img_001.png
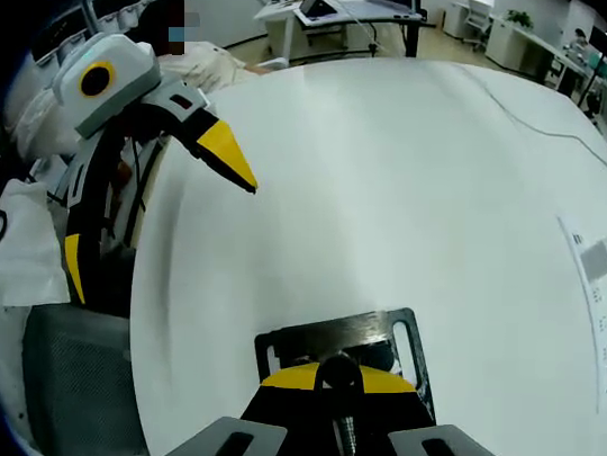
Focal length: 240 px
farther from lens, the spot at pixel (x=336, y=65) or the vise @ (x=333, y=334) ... the spot at pixel (x=336, y=65)
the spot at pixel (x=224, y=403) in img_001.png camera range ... 6.5 inches
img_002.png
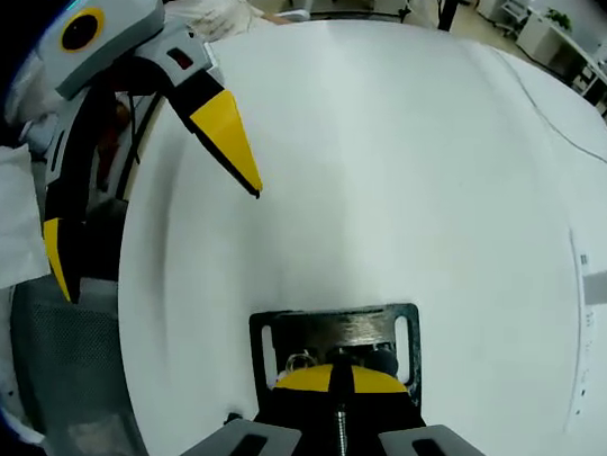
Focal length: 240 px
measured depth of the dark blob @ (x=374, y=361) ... 4.4 inches
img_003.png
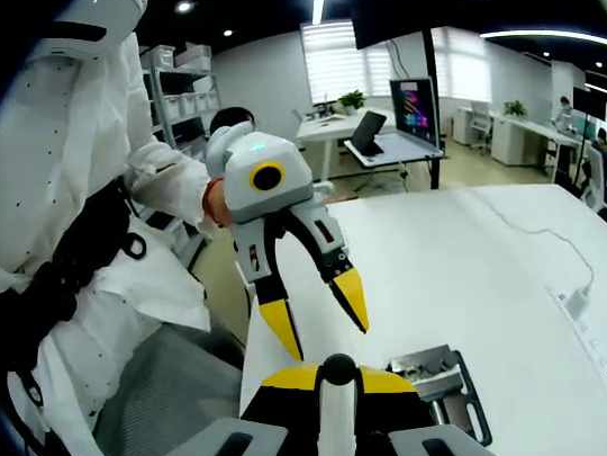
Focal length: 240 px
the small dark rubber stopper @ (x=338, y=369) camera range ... 4.0 inches
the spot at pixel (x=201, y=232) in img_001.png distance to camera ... 10.2 inches
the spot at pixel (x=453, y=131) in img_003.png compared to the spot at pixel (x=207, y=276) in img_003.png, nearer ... the spot at pixel (x=207, y=276) in img_003.png
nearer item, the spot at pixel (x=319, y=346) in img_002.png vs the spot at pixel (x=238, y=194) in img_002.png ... the spot at pixel (x=319, y=346) in img_002.png
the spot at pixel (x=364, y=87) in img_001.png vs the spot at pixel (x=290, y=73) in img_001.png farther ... the spot at pixel (x=290, y=73) in img_001.png
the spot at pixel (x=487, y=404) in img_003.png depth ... 6.7 inches
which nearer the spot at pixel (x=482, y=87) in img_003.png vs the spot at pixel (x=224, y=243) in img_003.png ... the spot at pixel (x=224, y=243) in img_003.png
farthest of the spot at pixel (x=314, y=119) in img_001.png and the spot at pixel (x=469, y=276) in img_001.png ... the spot at pixel (x=314, y=119) in img_001.png
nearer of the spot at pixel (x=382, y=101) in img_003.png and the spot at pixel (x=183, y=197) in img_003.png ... the spot at pixel (x=183, y=197) in img_003.png
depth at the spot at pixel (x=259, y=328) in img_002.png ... 7.0 inches
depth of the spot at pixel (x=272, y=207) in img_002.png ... 8.5 inches
